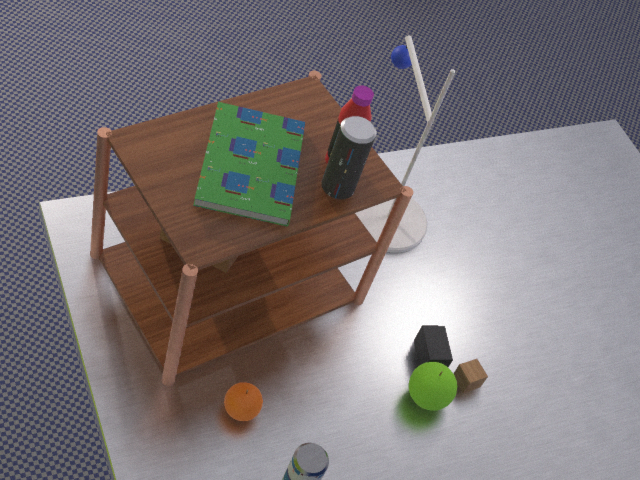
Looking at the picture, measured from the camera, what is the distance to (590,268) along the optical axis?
1.917 m

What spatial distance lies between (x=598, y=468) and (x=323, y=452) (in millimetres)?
537

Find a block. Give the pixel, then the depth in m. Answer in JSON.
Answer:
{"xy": [470, 375], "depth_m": 1.647}

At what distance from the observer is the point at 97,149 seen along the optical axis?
145.7 cm

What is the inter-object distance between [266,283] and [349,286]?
263 millimetres

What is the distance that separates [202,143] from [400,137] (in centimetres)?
155.1

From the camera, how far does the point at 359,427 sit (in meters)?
1.581

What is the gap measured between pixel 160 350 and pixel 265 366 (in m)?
0.177

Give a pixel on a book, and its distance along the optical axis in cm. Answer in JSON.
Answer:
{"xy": [251, 164], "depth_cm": 144.2}

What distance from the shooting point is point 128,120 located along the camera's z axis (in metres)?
2.742

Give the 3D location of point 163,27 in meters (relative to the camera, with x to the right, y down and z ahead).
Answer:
(-0.493, -0.670, 3.015)

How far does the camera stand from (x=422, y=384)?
1584mm

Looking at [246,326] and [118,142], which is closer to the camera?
[118,142]

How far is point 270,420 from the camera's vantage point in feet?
5.093

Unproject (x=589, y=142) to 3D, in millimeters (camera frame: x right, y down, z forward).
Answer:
(606, -219, 2153)

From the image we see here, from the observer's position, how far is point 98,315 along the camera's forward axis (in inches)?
63.01

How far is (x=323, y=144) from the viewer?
152.5cm

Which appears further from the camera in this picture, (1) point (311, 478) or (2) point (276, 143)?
(2) point (276, 143)

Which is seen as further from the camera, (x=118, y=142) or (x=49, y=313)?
(x=49, y=313)
